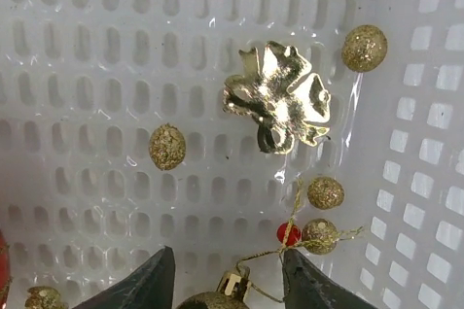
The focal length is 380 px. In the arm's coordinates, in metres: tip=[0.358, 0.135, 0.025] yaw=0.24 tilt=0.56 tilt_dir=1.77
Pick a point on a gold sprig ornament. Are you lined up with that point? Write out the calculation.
Gold sprig ornament: at (274, 92)
Spot straight below the gripper: (229, 257)
Gap right in the picture ≈ 0.014 m
Gap up in the picture ≈ 0.062 m
Picture right, in the arm's axes = (cos(yaw), sin(yaw)) = (cos(0.24), sin(0.24)) = (0.971, 0.238)
Picture up, in the arm's axes = (-sin(yaw), cos(yaw)) = (-0.238, 0.971)
Move = gap right × picture right + gap up × picture up = 0.014 × (0.971, 0.238) + 0.062 × (-0.238, 0.971) = (-0.001, 0.064) m
Target = tip + move = (0.358, 0.135) + (-0.001, 0.064) = (0.357, 0.199) m
Distance to move = √((-0.001)² + 0.064²) = 0.064 m
Lined up (within 0.02 m)? 0.064 ≥ 0.02, so no
